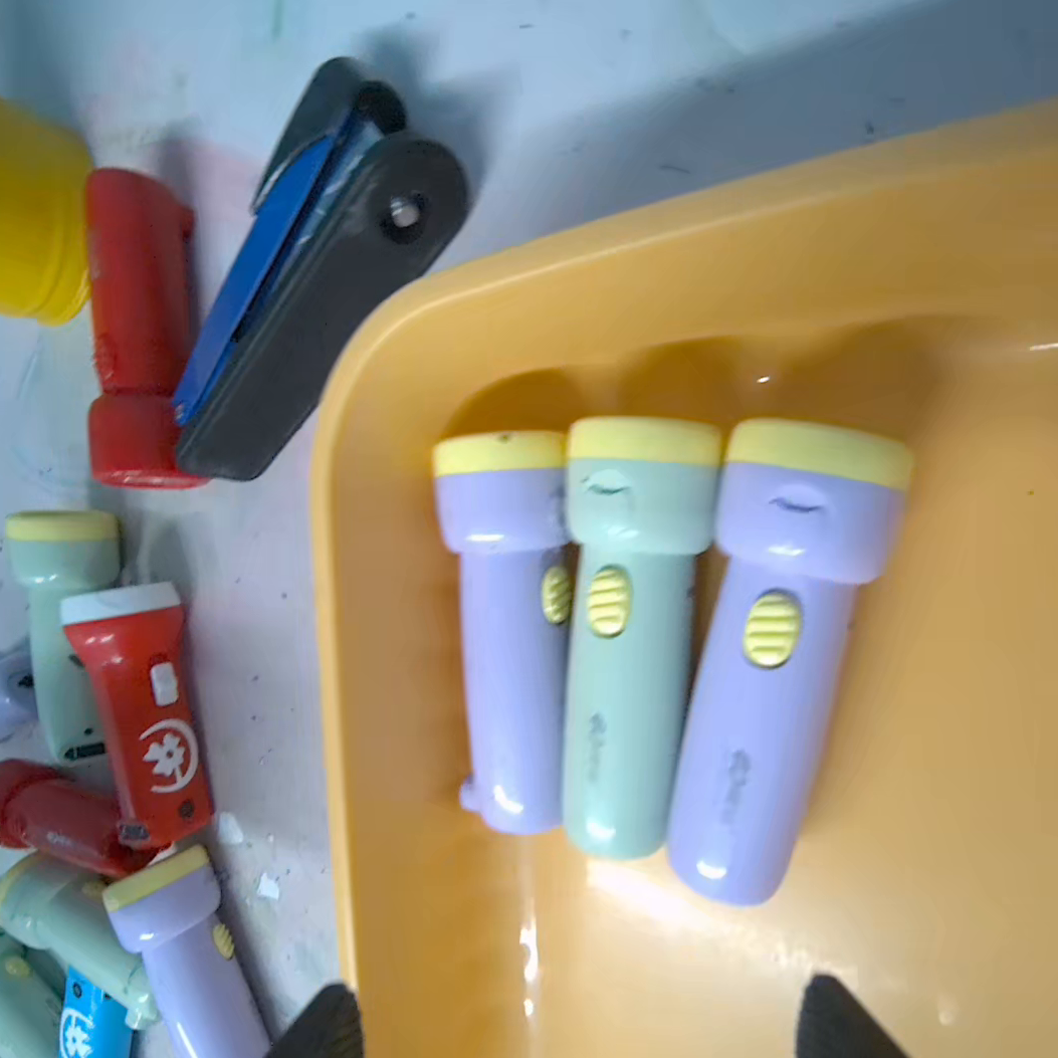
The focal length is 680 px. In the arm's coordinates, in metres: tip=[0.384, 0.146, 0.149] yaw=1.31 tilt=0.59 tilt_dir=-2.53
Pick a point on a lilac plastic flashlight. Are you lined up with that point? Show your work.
Lilac plastic flashlight: pixel (809, 484)
Where the gripper would land: (730, 790)
Offset right in the picture: about 0.018 m
Offset up in the picture: about 0.074 m
Picture right, in the arm's axes = (cos(yaw), sin(yaw)) = (cos(1.31), sin(1.31)) = (0.258, 0.966)
Picture up, in the arm's axes = (-sin(yaw), cos(yaw)) = (-0.966, 0.258)
Move = offset right * picture right + offset up * picture up = 0.018 * (0.258, 0.966) + 0.074 * (-0.966, 0.258) = (-0.067, 0.036) m
Target = tip + move = (0.384, 0.146) + (-0.067, 0.036) = (0.317, 0.182) m
Distance to move = sqrt((-0.067)^2 + 0.036^2) = 0.076 m
Lined up (within 0.02 m)? 0.076 >= 0.02, so no
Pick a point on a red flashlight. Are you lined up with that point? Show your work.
Red flashlight: pixel (126, 622)
Where the gripper would land: (730, 790)
Offset right in the picture: about -0.280 m
Offset up in the picture: about 0.027 m
Picture right, in the arm's axes = (cos(yaw), sin(yaw)) = (cos(1.31), sin(1.31)) = (0.258, 0.966)
Picture up, in the arm's axes = (-sin(yaw), cos(yaw)) = (-0.966, 0.258)
Move = offset right * picture right + offset up * picture up = -0.280 * (0.258, 0.966) + 0.027 * (-0.966, 0.258) = (-0.098, -0.264) m
Target = tip + move = (0.384, 0.146) + (-0.098, -0.264) = (0.286, -0.118) m
Distance to move = sqrt((-0.098)^2 + (-0.264)^2) = 0.282 m
Lined up (within 0.02 m)? 0.282 >= 0.02, so no
